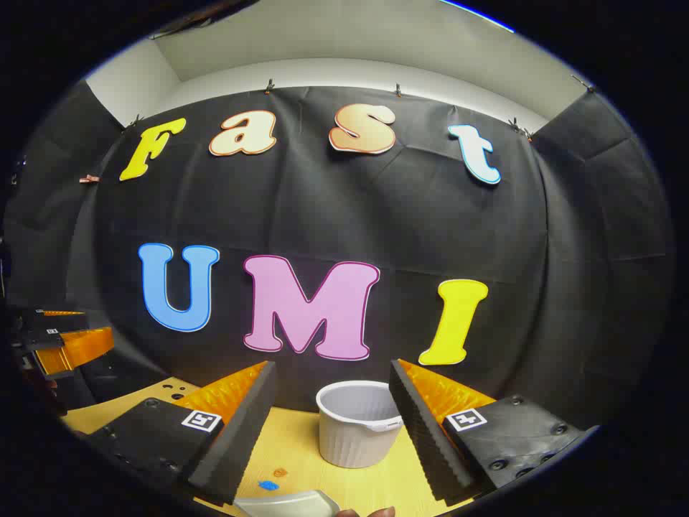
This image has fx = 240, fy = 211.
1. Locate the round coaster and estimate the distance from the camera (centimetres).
not in frame
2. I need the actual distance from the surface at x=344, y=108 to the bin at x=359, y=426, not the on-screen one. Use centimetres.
90.7
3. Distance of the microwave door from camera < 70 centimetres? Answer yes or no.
microwave door not found
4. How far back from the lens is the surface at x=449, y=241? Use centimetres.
57.2
